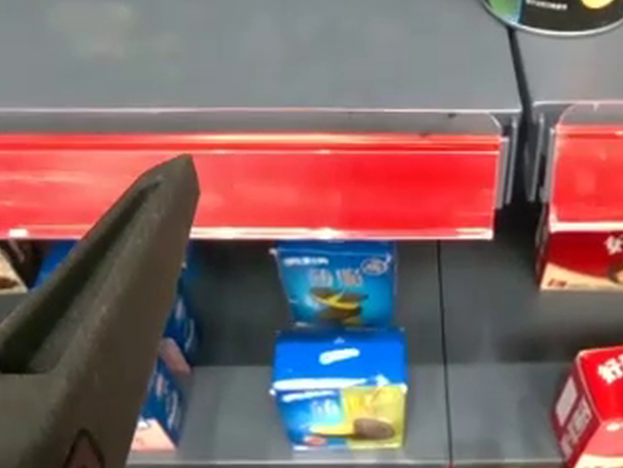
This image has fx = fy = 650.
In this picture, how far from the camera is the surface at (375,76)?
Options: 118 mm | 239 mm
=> 239 mm
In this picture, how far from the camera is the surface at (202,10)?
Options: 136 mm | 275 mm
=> 275 mm
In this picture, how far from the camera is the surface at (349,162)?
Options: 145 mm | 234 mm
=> 234 mm
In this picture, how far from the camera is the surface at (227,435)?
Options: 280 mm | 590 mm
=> 590 mm
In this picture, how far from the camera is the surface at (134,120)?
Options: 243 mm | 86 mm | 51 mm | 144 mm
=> 243 mm
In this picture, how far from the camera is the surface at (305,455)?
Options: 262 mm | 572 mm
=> 572 mm
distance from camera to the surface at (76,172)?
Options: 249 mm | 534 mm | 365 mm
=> 249 mm
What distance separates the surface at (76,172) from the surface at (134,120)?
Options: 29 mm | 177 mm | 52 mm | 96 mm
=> 29 mm
